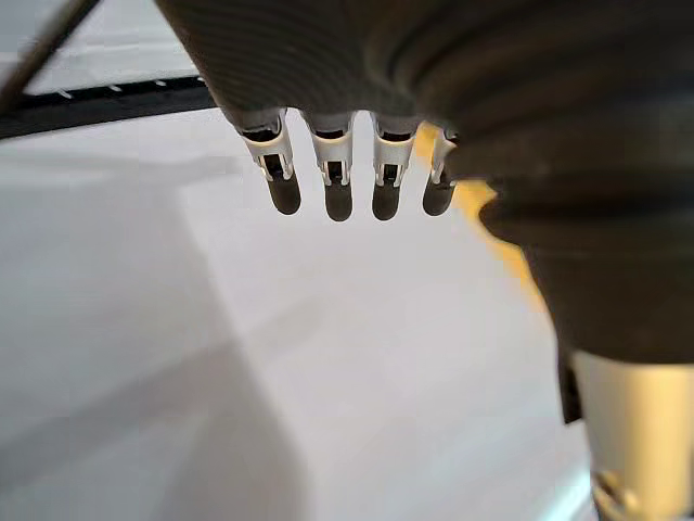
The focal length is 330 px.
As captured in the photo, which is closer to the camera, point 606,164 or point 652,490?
point 606,164

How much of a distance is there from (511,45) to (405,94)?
2.6cm

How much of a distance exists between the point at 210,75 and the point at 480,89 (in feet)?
0.20

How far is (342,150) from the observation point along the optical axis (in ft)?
0.54

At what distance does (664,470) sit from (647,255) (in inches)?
1.98

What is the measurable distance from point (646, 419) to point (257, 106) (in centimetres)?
11.0

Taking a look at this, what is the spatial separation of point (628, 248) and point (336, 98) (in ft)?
0.22

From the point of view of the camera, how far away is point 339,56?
0.07m

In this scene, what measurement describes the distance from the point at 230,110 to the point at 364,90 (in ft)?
0.13

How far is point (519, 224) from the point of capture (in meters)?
0.06

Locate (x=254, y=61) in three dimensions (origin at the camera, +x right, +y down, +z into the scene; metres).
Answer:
(-0.022, -0.045, 0.070)

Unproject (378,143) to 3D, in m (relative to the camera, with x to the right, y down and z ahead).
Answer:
(0.008, -0.051, 0.130)

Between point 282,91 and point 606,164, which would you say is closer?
point 606,164

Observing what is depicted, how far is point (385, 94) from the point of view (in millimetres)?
75

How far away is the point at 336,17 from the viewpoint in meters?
0.06

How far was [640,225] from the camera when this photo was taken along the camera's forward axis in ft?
0.16

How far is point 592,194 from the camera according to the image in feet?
0.17

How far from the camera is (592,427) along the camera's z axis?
0.07m

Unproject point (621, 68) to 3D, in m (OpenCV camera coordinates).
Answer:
(0.036, -0.027, 0.044)

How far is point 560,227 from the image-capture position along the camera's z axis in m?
0.06
